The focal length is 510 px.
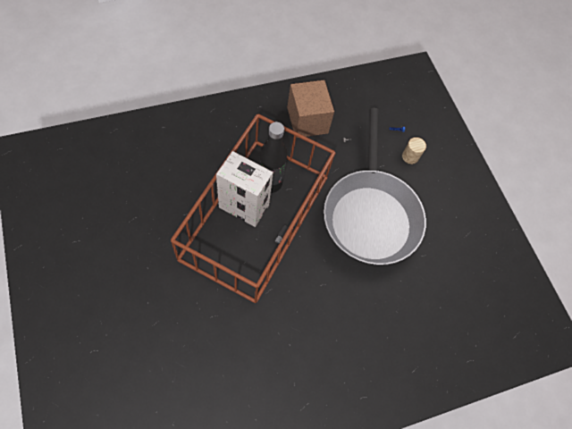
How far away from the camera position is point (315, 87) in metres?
1.256

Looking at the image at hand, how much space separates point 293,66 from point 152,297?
1500mm

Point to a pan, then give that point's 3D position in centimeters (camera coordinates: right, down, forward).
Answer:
[374, 212], at (21.5, -0.5, 122.8)

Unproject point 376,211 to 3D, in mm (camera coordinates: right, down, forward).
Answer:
(220, -8, 1229)

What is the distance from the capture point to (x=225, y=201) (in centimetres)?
115.1

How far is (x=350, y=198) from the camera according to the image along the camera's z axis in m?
1.237

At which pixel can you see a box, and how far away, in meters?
(310, 108), 1.228 meters

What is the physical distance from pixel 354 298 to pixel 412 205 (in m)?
0.272

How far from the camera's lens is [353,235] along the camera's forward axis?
119.7 centimetres

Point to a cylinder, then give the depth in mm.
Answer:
[414, 150], 1248 mm

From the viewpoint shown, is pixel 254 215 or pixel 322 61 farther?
pixel 322 61

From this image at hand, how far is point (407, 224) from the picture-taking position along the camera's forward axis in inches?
48.07

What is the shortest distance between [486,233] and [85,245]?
0.942 m

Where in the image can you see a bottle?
[274, 155]

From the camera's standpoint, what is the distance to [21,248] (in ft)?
3.676

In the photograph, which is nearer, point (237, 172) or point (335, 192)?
point (237, 172)

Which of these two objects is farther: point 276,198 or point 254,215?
point 276,198

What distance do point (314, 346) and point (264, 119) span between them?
0.521 meters

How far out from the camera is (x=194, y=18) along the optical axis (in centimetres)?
236.4

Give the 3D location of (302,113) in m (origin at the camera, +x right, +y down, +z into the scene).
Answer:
(0.040, -0.242, 1.219)

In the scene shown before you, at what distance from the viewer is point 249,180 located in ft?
3.465
